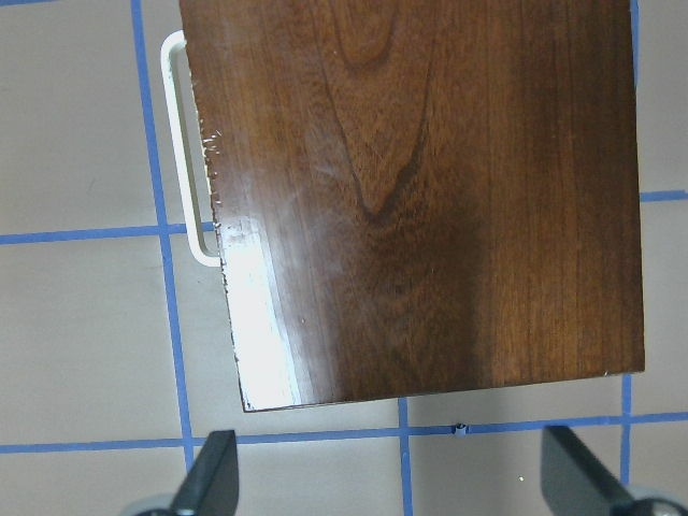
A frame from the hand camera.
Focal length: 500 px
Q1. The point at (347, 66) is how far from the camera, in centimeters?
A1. Around 29 cm.

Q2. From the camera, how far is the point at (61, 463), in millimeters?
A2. Around 568 mm.

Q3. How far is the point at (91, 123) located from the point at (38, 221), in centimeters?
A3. Around 12 cm.

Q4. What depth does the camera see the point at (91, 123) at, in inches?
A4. Around 20 in.

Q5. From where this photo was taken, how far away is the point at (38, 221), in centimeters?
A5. Around 53 cm.

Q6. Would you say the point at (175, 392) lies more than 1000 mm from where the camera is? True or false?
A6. False.

